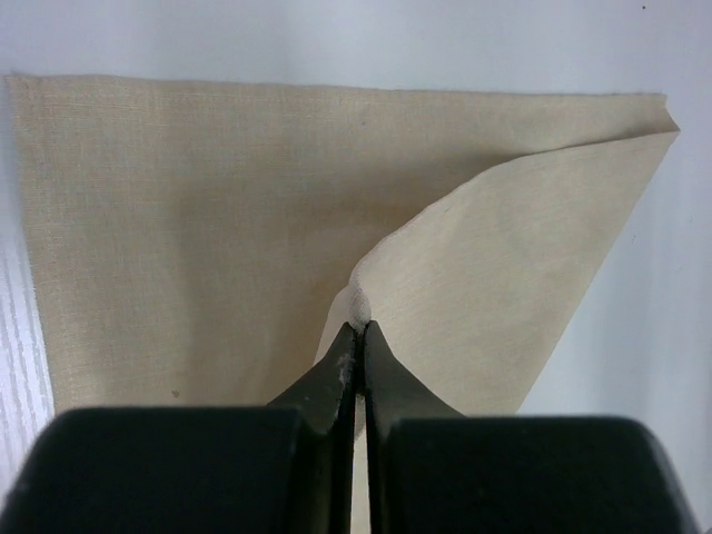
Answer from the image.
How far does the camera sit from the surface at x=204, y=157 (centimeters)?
21
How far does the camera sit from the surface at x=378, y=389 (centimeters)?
8
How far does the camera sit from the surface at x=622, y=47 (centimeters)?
36
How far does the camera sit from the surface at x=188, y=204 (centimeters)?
21
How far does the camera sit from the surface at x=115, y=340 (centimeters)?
20
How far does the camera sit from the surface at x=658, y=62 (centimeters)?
38
